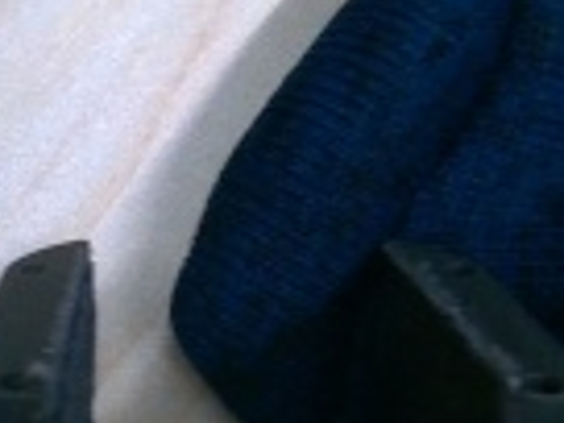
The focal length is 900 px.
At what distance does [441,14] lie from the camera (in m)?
0.105

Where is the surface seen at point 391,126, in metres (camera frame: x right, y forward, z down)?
(0.012, 0.101, -0.009)

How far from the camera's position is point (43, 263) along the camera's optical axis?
0.095 metres

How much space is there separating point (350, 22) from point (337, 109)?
0.011 metres

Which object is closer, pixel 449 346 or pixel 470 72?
pixel 449 346

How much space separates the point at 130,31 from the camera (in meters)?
0.129

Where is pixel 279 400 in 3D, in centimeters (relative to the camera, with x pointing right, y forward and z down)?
(0.0, 9.6, 2.0)

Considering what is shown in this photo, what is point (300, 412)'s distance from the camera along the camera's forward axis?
0.096 metres

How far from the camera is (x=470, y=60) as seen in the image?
0.354 feet

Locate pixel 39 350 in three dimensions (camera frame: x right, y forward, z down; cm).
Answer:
(-2.1, 7.4, 1.2)

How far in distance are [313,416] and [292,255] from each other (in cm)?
1.7

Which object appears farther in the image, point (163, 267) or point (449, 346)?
point (163, 267)

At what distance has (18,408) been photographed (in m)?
0.067

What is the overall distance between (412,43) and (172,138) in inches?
1.48

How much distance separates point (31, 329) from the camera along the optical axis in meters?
0.077

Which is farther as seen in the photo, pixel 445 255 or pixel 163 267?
pixel 163 267

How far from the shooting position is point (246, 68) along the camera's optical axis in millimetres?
132

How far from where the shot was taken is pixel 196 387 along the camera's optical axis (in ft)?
0.367

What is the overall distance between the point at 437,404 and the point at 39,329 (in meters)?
0.036

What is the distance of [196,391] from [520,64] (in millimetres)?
56

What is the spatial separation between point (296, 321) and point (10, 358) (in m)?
0.034
